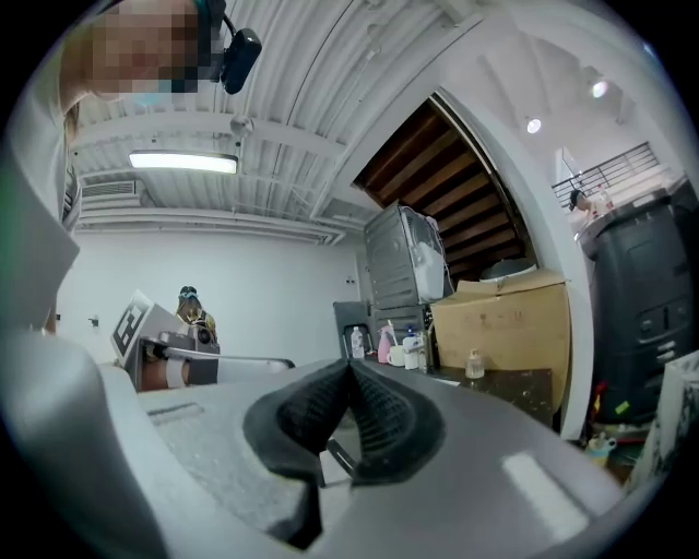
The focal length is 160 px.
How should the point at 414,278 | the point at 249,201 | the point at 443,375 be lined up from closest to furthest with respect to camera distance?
the point at 443,375 < the point at 414,278 < the point at 249,201

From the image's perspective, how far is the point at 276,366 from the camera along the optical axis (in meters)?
0.10

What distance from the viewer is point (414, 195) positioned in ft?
6.08

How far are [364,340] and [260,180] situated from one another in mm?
2931

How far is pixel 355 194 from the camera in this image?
2064 mm

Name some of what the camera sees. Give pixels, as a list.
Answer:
- small glass bottle (472, 366)

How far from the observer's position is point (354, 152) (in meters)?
1.43

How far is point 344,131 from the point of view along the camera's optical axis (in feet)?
4.57

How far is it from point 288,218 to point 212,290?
170.5 centimetres

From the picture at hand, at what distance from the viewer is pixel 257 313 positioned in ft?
7.13

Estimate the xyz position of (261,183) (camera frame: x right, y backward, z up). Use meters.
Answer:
(-1.211, -1.919, 1.291)

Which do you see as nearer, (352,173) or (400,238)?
(400,238)

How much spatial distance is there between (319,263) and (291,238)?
0.67 metres

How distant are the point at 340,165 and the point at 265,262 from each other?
1786 millimetres

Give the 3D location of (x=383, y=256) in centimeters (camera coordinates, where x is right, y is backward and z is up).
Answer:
(28.6, -138.2, 19.0)

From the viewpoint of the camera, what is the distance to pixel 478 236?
1.84 meters

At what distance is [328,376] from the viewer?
0.09 metres

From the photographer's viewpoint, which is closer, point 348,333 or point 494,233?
point 494,233
